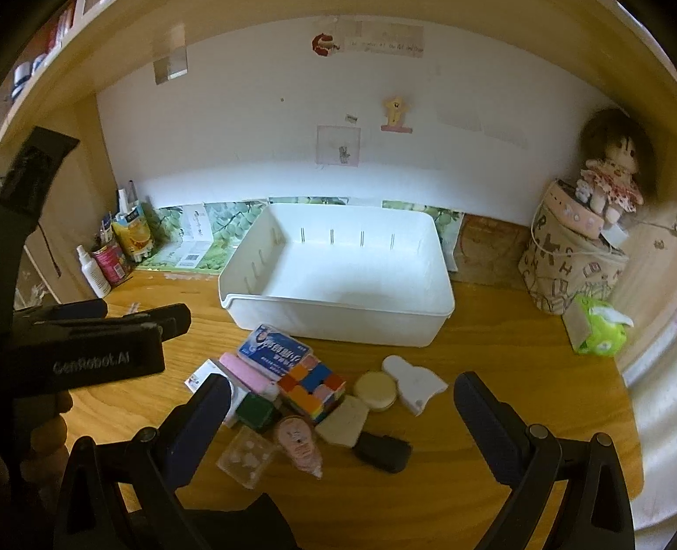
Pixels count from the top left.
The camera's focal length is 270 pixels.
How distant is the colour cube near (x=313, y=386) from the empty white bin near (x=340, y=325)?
9.5cm

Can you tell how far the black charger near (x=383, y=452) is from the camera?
23.8cm

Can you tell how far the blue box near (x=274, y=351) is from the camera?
32.1cm

